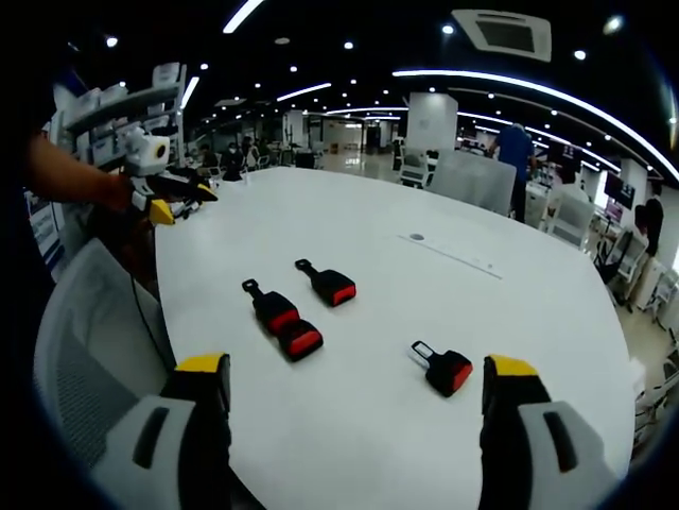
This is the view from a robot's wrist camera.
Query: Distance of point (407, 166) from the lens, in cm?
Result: The depth is 301.9 cm.
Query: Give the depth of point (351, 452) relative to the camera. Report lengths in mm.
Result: Close to 163 mm.
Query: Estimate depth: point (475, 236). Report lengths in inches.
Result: Somewhere near 25.0 in.
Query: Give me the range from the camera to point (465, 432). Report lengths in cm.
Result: 16.8 cm, roughly.
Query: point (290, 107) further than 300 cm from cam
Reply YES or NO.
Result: YES.
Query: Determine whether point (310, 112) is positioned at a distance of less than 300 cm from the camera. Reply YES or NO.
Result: NO.
